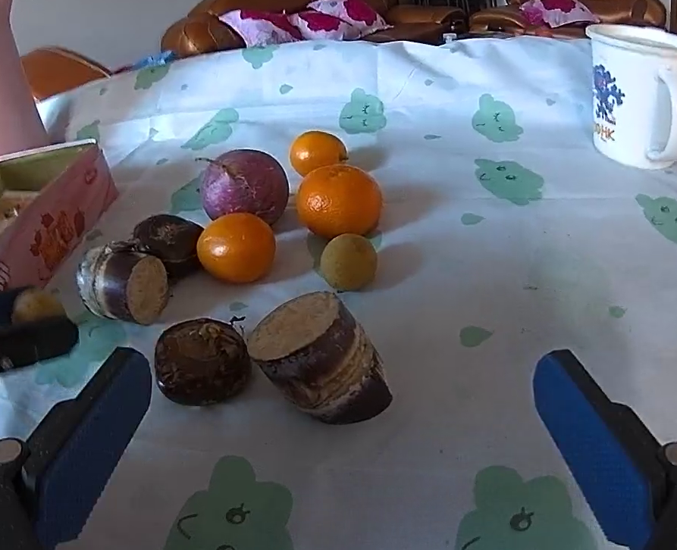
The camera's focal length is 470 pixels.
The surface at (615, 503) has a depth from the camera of 7 cm.
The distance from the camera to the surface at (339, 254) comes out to 22 cm.
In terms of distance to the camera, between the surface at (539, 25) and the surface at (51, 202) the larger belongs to the surface at (539, 25).
